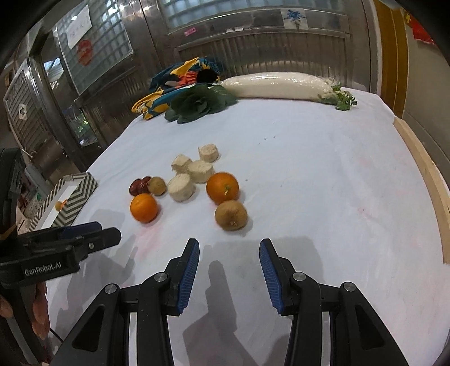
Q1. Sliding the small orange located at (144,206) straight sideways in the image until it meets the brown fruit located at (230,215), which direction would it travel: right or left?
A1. right

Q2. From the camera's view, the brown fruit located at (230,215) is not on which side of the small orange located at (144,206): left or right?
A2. left

